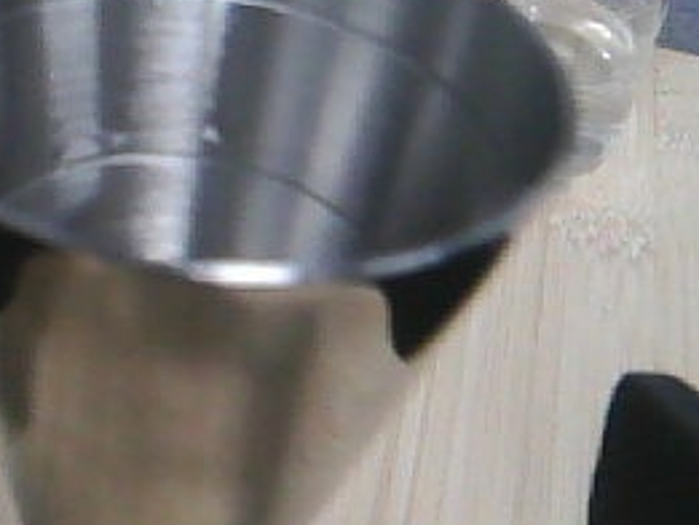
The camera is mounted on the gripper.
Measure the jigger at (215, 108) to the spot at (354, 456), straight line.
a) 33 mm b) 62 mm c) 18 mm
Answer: a
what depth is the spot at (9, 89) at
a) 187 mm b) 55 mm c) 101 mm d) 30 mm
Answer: c
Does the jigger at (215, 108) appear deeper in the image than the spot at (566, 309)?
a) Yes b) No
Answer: b
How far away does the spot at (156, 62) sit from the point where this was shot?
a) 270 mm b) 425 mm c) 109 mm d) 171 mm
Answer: c
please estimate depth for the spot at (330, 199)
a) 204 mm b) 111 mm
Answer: b
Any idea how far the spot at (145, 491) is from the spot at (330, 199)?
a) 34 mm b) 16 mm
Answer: a
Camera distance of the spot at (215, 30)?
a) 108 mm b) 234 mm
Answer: a
